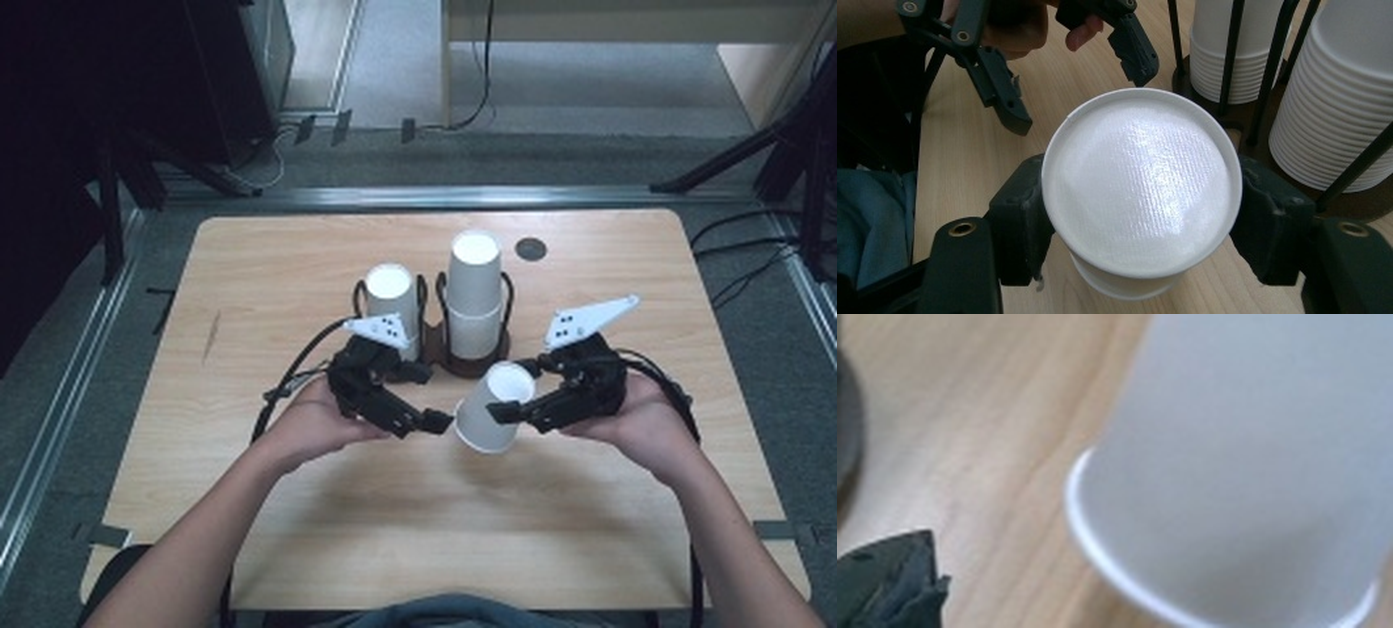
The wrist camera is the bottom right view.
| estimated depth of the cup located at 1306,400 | 11.6 centimeters |
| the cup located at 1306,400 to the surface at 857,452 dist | 13.8 centimeters |
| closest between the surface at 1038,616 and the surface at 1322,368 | the surface at 1322,368 |
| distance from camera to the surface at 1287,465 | 12.1 centimeters |
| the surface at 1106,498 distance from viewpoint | 14.3 centimeters |
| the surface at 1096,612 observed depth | 20.6 centimeters |
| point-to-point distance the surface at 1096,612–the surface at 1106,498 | 7.2 centimeters |
